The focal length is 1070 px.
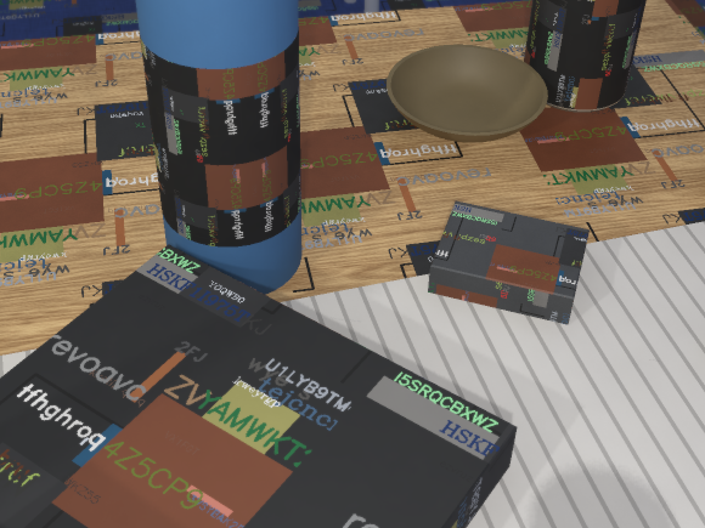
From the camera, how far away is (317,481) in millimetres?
467

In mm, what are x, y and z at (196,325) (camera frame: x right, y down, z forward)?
(-77, 30, 532)

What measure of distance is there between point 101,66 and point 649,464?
0.466m

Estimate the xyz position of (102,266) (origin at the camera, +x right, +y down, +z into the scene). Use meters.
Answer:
(-0.140, 0.001, 0.611)

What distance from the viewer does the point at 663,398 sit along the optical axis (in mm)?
544

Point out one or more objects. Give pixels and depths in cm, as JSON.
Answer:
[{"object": "bowl", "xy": [467, 92], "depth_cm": 73.9}, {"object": "can", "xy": [587, 12], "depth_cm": 67.5}]

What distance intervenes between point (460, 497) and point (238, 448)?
99 millimetres

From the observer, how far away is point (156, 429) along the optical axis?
486 mm

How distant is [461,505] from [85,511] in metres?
0.157

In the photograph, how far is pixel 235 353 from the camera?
20.45 inches

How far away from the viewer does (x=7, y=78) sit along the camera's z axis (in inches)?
29.35

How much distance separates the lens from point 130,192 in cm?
65.9

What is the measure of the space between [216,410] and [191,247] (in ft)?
0.365

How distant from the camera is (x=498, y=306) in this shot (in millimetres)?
586

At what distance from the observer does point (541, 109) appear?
0.692 m
